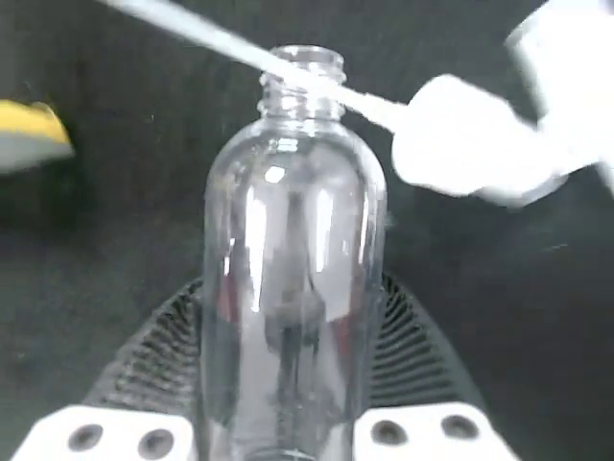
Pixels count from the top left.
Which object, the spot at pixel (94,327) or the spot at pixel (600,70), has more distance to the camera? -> That's the spot at pixel (94,327).
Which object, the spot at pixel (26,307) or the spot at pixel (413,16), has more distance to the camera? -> That's the spot at pixel (26,307).
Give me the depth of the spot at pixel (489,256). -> I'd estimate 12.9 centimetres.
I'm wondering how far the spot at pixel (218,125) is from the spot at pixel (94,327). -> It's about 8.6 centimetres.
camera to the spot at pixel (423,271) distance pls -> I'd estimate 13.3 centimetres.
